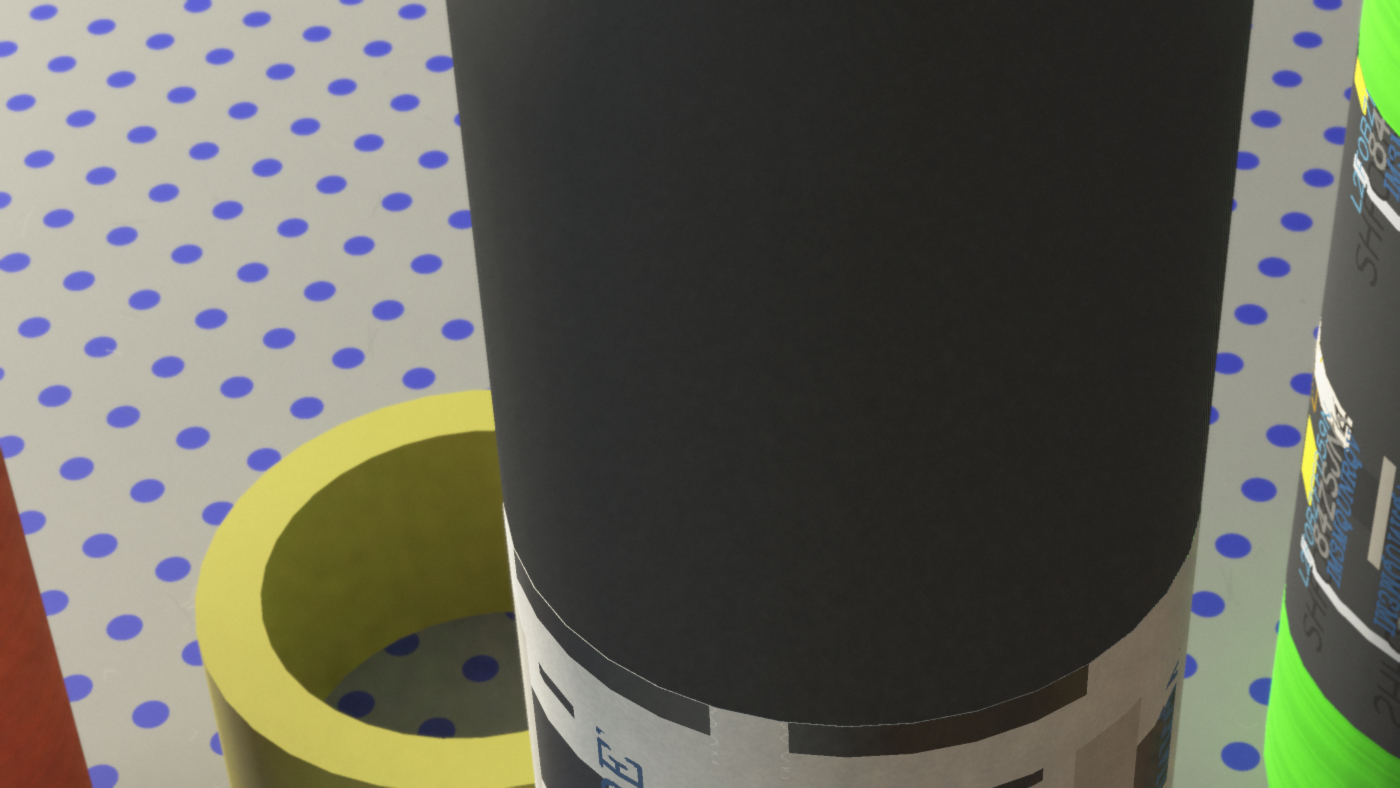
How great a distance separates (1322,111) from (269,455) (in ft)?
0.853

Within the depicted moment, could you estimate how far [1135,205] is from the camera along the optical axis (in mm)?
295

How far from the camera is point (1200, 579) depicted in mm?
564

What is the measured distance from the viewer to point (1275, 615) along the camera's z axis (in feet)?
1.826

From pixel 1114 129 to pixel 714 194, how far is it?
1.58 inches

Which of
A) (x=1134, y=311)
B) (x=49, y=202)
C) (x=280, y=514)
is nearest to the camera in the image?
(x=1134, y=311)

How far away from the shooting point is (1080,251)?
0.294 m

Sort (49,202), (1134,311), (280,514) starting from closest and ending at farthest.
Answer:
(1134,311)
(280,514)
(49,202)

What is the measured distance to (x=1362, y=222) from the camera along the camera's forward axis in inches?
16.97

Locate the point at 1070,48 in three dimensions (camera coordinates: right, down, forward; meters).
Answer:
(0.036, -0.034, 0.283)

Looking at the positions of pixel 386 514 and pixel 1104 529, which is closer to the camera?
pixel 1104 529

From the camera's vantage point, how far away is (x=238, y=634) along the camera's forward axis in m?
0.496

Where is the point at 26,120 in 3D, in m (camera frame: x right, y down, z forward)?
(-0.162, -0.066, 0.695)

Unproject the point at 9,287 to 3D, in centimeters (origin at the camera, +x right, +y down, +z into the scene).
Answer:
(-15.5, -2.4, 64.7)

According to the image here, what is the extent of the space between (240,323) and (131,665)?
103 mm

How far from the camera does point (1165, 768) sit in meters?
0.376

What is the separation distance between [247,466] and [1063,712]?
293 mm

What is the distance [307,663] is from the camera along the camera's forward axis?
53.8 cm

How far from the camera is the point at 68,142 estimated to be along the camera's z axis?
0.688 metres

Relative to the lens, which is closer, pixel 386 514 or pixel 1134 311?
pixel 1134 311

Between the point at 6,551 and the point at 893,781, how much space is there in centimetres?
17.1

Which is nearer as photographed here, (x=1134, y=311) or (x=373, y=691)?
(x=1134, y=311)
